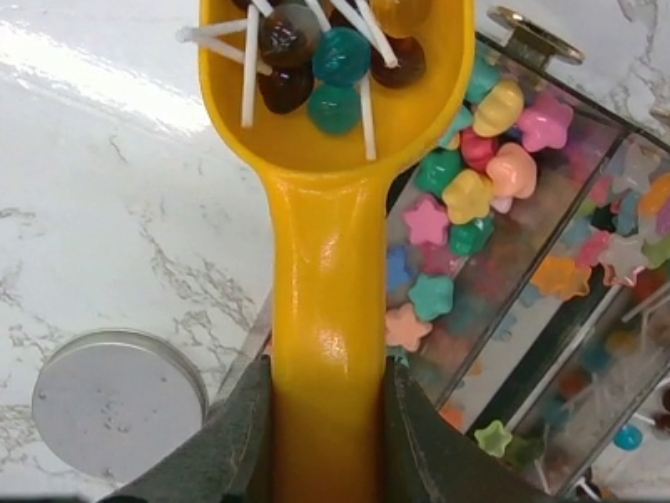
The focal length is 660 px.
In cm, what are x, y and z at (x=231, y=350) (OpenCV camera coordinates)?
(-5.2, 5.0, 32.8)

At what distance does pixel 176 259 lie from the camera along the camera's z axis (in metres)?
0.309

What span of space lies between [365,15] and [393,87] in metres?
0.016

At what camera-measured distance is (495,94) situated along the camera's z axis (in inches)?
10.01

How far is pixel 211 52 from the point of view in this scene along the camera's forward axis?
13.8 cm

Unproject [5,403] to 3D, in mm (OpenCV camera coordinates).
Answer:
(-169, 78, 332)

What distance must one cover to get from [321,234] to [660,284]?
0.239m

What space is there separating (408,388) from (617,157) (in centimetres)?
19.7

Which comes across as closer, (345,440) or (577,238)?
(345,440)

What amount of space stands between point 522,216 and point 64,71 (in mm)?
205

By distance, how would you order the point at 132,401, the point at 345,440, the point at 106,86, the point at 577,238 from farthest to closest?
the point at 132,401
the point at 577,238
the point at 106,86
the point at 345,440

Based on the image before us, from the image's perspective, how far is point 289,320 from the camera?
4.89 inches

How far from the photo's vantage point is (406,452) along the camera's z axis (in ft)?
0.301

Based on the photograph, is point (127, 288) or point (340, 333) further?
point (127, 288)

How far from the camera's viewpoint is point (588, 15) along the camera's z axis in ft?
0.915

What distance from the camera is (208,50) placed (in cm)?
13.7

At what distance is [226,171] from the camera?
29.5cm

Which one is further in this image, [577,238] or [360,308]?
[577,238]

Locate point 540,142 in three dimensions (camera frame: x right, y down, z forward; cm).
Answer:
(8.4, -4.4, 26.7)

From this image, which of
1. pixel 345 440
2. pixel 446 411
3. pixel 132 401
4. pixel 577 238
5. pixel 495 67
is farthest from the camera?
pixel 446 411

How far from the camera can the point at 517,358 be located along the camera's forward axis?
0.335 meters

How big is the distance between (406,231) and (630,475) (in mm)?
212

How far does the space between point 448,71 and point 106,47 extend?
7.36 inches
